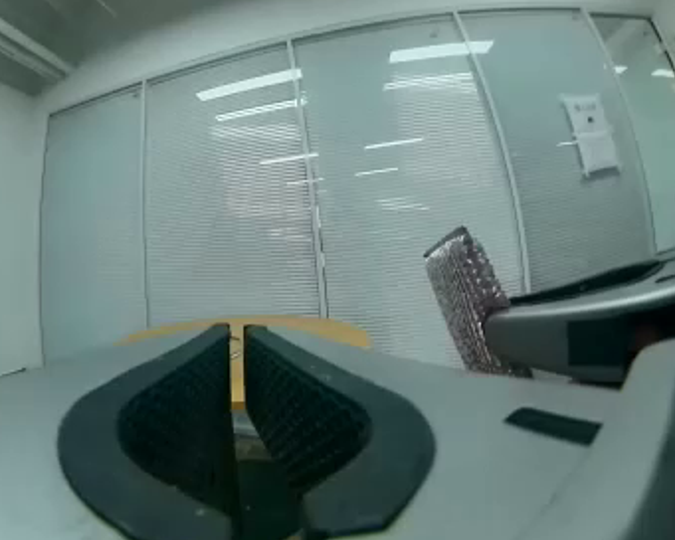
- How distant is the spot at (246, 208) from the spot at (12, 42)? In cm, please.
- ~229.8 cm
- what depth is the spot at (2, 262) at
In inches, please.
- ~53.8 in
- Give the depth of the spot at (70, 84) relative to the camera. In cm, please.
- ~148.2 cm
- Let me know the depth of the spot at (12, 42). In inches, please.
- ~34.0 in
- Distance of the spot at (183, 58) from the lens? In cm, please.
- ~149.0 cm
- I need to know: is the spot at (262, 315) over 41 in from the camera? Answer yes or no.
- yes
